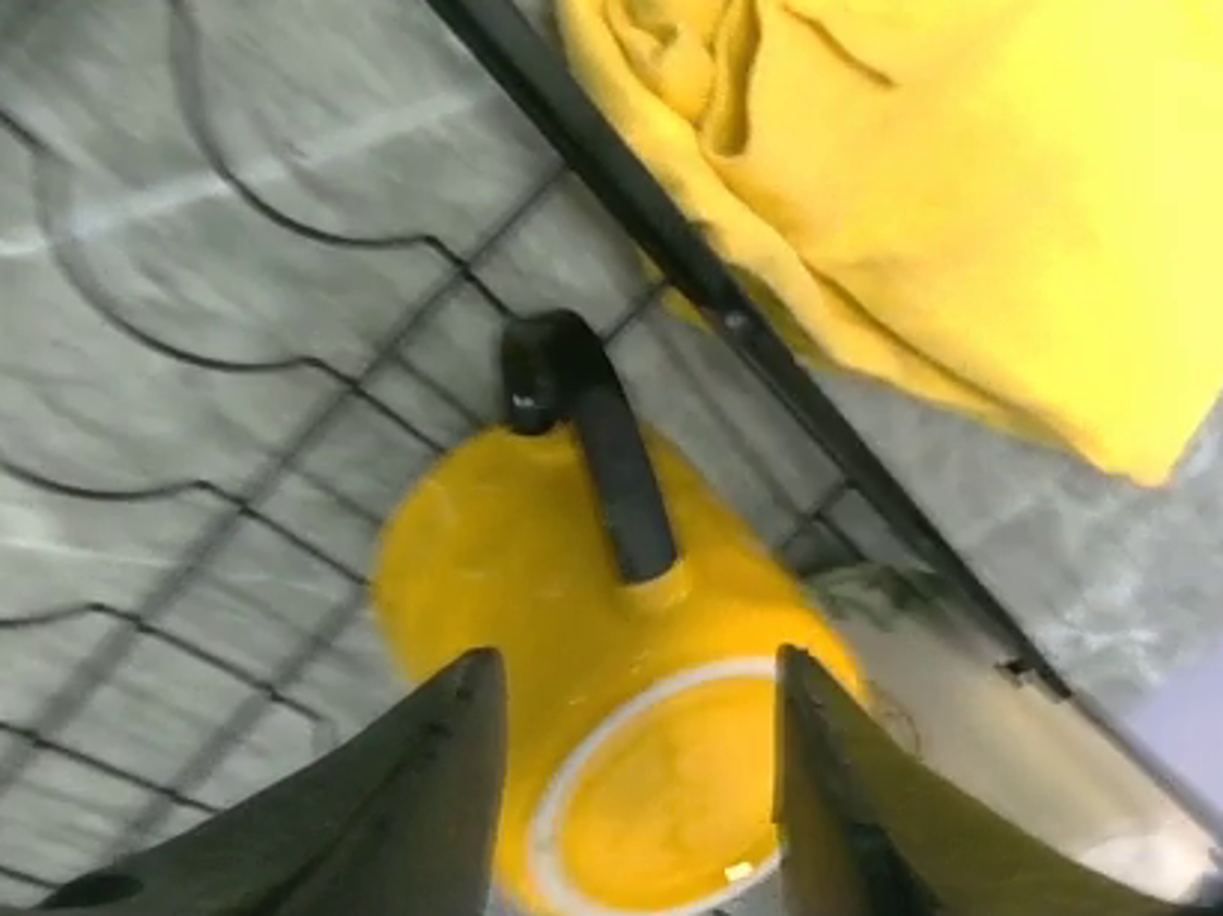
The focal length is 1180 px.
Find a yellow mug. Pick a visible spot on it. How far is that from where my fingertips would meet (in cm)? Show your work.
Where the fingertips would meet: at (633, 677), depth ~ 14.9 cm
Yellow mug: at (565, 544), depth ~ 23.2 cm
Ahead = object depth - fingertip depth = 23.2 - 14.9 = 8.3 cm
Right of the fingertips ~ -1.6 cm
Down from the fingertips ~ -1.6 cm
Straight-line distance = sqrt(ahead**2 + right**2 + down**2) = sqrt(8.3**2 + (-1.6)**2 + (-1.6)**2) = 8.6 cm
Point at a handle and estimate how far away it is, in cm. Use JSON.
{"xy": [556, 371], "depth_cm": 22.3}
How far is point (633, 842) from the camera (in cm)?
22.7
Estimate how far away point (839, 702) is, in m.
0.121
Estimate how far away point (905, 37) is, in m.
0.250
